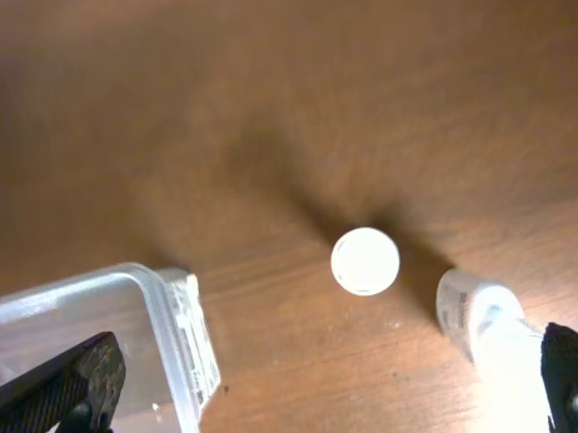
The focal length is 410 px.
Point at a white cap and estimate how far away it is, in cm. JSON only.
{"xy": [364, 258], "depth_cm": 21.0}
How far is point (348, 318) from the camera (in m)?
0.345
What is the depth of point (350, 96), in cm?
35.7
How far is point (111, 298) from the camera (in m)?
0.357
